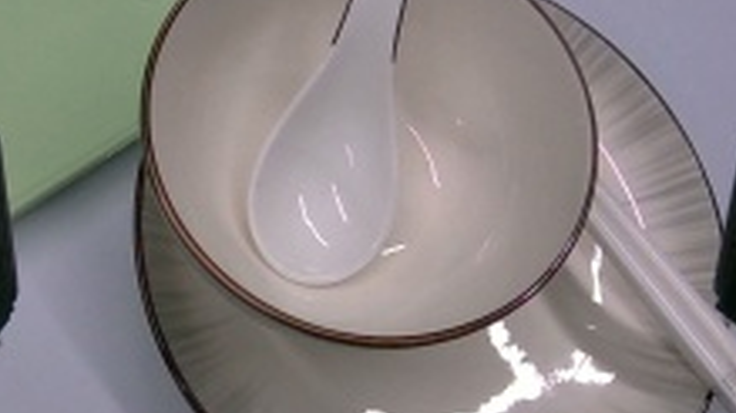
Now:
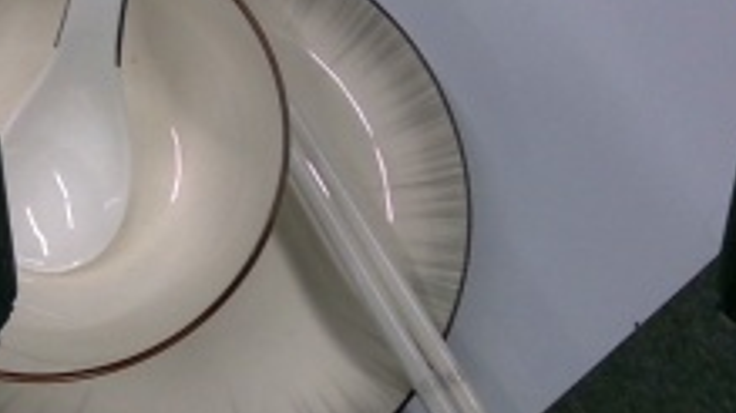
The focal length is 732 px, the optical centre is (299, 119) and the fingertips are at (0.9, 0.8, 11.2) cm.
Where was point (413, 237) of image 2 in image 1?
[664, 246]
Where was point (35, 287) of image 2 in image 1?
[304, 297]
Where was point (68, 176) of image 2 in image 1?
[340, 179]
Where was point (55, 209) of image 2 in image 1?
[324, 215]
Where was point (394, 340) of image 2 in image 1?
[686, 339]
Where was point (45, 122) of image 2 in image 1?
[318, 122]
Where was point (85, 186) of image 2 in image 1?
[356, 190]
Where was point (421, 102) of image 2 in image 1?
[648, 115]
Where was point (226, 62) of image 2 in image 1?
[506, 59]
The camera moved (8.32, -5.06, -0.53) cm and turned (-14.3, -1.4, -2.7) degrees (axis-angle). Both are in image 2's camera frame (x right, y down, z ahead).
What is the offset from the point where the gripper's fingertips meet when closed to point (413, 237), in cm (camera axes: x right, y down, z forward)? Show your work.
Same point in image 1: (664, 246)
Lens distortion: small
Without the rotation = (664, 246) rotated by (14.3, 1.4, 2.7) degrees = (679, 80)
Parallax in x = 679 - 413 = 266 px
Pixels from centre = 679 - 299 = 380 px
Depth = (focal length * move right - pixels from centre * move ahead) / parallax = (732 * 8.32 - 380 * (-0.53)) / 266 = (6090.24 - (-201.4)) / 266 = 6291.64 / 266 = 23.7 cm
Right of the camera = (x - centre x) * depth / focal length = (413 - 299) * 23.7 / 732 = 3.7 cm
Down from the camera = (y - centre y) * depth / focal length = (237 - 119) * 23.7 / 732 = 3.8 cm
From the fingertips = (right, down, depth) - fingertips = (3.7, 3.8, 23.7) - (0.9, 0.8, 11.2) = (2.8, 3.0, 12.5) cm
Would the fingertips close on that exact spot? no
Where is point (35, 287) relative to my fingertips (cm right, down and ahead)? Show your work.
Same point in image 1: (304, 297)
Lens distortion: small
Without the rotation = (304, 297) rotated by (14.3, 1.4, 2.7) degrees = (318, 111)
Parallax in x = 318 - 35 = 283 px
Pixels from centre = 318 - 299 = 19 px
Depth = (focal length * move right - pixels from centre * move ahead) / parallax = (732 * 8.32 - 19 * (-0.53)) / 283 = (6090.24 - (-10.07)) / 283 = 6100.31 / 283 = 21.6 cm
Right of the camera = (x - centre x) * depth / focal length = (35 - 299) * 21.6 / 732 = -7.8 cm
Down from the camera = (y - centre y) * depth / focal length = (287 - 119) * 21.6 / 732 = 5.0 cm
From the fingertips = (right, down, depth) - fingertips = (-7.8, 5.0, 21.6) - (0.9, 0.8, 11.2) = (-8.7, 4.2, 10.4) cm
Would the fingertips close on that exact spot? no
